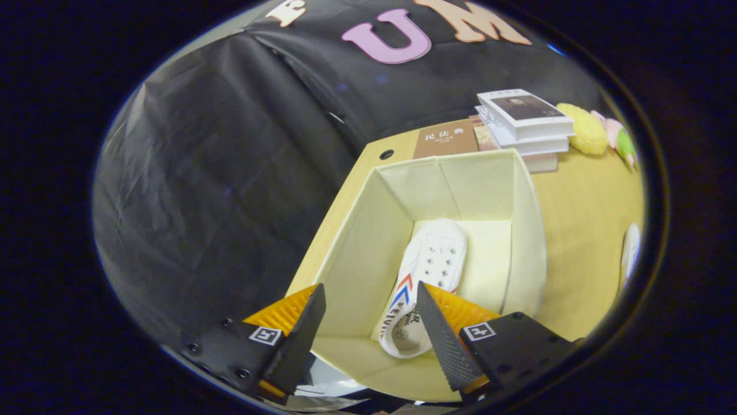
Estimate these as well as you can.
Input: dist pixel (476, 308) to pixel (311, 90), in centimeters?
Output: 101.4 centimeters
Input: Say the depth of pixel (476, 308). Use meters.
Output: 0.089 meters
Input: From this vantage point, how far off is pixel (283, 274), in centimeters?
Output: 67.1 centimeters
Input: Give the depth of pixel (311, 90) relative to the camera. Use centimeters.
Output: 67.6 centimeters
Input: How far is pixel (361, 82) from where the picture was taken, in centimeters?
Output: 62.1 centimeters
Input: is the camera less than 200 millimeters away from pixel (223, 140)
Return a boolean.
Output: false
